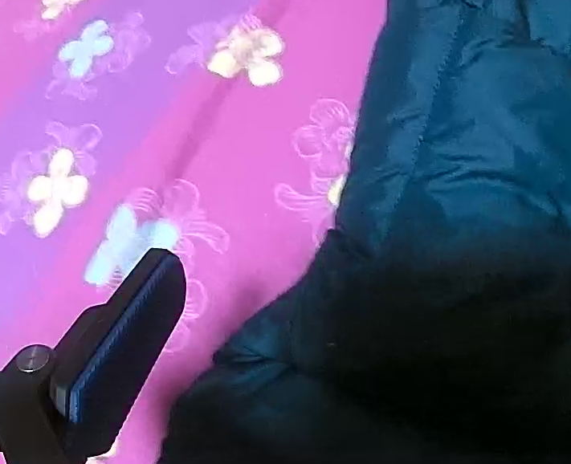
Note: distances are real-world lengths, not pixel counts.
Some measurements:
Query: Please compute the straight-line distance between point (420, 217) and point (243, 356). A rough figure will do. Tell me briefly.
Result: Roughly 0.06 m.
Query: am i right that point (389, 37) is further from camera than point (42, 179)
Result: No.
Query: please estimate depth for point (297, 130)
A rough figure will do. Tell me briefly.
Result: Close to 0.20 m.
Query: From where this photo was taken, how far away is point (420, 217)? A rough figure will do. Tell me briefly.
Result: Looks like 0.13 m.
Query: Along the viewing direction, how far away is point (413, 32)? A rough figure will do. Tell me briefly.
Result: 0.14 m or so.
